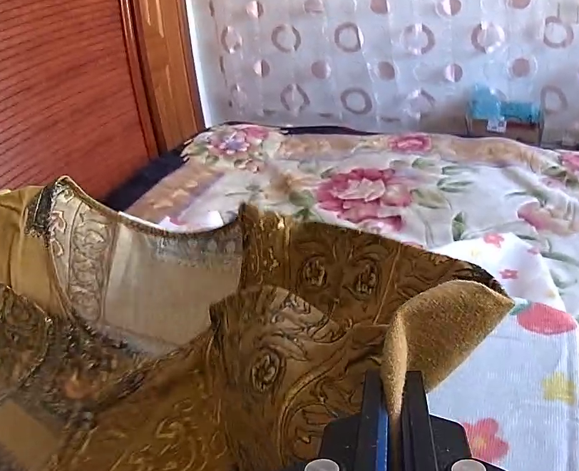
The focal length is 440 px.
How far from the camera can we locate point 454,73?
1.778 meters

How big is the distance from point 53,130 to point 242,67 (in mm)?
1346

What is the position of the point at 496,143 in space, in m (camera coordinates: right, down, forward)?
(0.594, -0.284, 1.198)

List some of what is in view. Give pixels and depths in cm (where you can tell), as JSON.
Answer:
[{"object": "wooden wardrobe", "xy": [3, 38]}, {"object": "floral blanket", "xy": [538, 231], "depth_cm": 80.5}]

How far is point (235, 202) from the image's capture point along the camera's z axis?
109.6 centimetres

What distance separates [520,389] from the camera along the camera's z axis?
0.237 metres

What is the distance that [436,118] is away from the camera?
190.9 centimetres

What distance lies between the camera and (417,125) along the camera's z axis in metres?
1.966

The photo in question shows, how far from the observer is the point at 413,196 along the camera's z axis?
39.52 inches

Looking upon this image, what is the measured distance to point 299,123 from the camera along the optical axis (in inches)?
87.30

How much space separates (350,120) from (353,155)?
2.962 ft

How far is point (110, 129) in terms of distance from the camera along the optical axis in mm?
1234

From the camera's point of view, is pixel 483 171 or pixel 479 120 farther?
pixel 479 120

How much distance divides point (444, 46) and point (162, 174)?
50.93 inches

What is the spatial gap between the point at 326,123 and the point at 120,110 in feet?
3.750

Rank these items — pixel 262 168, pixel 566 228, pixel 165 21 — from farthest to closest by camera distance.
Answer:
1. pixel 165 21
2. pixel 262 168
3. pixel 566 228

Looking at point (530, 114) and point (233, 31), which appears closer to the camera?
point (530, 114)

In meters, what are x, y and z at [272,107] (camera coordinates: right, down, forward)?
(-0.108, -0.651, 2.237)
